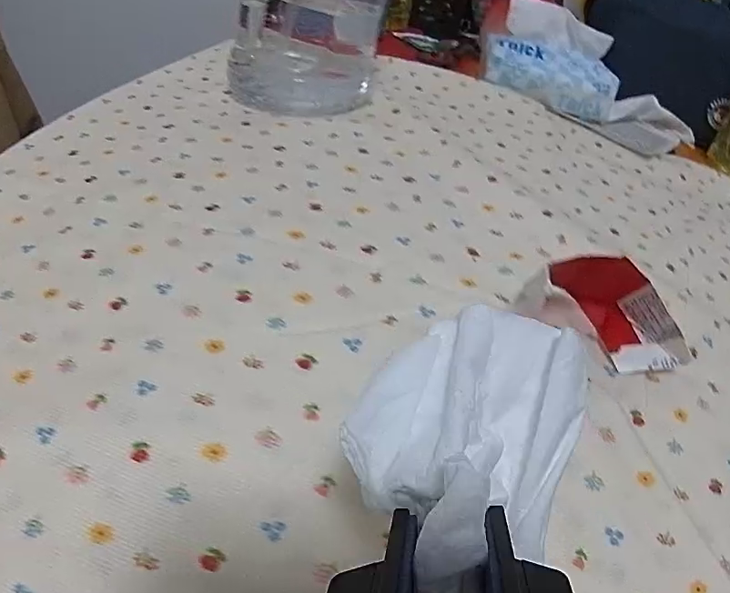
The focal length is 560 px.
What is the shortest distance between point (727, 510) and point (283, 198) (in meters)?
0.271

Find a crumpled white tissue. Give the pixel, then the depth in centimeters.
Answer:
(471, 411), 12.4 centimeters

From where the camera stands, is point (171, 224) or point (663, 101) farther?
point (663, 101)

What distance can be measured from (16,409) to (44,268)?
8.7cm

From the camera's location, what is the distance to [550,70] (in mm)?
514

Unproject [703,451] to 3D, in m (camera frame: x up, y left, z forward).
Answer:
(-0.064, -0.146, 0.204)

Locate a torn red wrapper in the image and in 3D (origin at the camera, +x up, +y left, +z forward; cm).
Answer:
(613, 315), at (-0.7, -12.2, 25.7)

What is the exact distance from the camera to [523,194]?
14.00 inches

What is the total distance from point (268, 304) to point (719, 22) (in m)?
0.632

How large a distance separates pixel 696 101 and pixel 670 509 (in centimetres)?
57.8

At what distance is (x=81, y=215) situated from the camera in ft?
0.903

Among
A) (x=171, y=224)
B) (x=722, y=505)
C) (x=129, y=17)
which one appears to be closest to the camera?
(x=722, y=505)

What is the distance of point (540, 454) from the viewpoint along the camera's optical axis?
0.123m

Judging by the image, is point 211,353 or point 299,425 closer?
point 299,425

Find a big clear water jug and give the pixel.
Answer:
[313,19]

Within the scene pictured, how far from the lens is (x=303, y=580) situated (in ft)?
0.478

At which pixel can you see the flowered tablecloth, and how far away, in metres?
[79,346], 0.205 metres

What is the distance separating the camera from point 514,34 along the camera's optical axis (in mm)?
528

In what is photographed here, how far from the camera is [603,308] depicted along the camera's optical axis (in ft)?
0.854

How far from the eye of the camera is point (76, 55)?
117.6 centimetres

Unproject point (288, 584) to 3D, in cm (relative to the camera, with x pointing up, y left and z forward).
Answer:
(-8.1, 2.4, 14.4)
